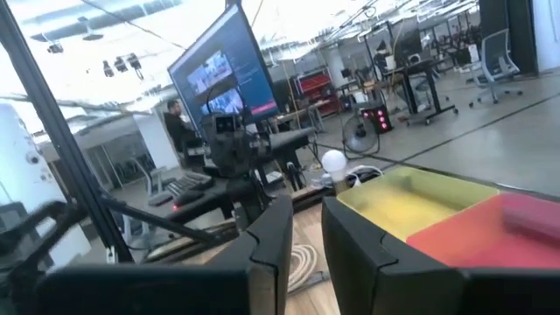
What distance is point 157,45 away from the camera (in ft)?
12.872

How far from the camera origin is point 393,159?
138.79 inches

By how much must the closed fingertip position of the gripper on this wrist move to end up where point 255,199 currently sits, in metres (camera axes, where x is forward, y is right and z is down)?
(0.674, -0.081, 0.088)

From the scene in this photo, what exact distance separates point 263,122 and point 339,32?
4564mm

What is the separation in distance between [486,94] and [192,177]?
519.4 centimetres

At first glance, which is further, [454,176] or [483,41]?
[483,41]

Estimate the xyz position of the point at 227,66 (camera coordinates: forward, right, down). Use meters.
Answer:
(1.132, -0.216, -0.369)

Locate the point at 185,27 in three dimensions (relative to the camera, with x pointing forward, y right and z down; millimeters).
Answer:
(3849, -1293, -1789)

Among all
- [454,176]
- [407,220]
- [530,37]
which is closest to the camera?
[407,220]

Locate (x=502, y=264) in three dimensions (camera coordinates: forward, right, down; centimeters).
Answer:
(38.2, 29.7, 14.1)

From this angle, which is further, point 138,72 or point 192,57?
point 138,72

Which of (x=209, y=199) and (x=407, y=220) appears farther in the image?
(x=209, y=199)

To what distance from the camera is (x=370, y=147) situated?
3.953 metres

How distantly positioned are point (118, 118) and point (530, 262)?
458.6cm

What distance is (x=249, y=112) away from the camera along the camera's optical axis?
3.792 ft

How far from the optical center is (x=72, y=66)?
3648 millimetres

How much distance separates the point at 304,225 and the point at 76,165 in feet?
1.817

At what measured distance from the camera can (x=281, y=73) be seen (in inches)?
199.42

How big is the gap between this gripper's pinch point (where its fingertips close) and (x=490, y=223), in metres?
0.437

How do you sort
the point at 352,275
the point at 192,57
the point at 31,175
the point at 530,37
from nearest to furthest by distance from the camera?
the point at 352,275 < the point at 192,57 < the point at 31,175 < the point at 530,37

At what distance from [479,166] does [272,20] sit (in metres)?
3.839

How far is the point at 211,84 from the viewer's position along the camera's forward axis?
4.075 feet

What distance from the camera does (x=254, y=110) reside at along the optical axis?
113.3 centimetres

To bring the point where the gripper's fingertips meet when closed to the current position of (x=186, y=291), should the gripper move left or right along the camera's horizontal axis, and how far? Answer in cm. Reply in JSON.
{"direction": "left", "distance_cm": 2.3}

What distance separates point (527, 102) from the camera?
3.802m

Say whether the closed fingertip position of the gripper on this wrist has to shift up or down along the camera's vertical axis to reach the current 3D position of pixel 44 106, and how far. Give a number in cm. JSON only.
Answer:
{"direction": "up", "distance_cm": 13.7}

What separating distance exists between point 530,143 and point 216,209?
120.12 inches
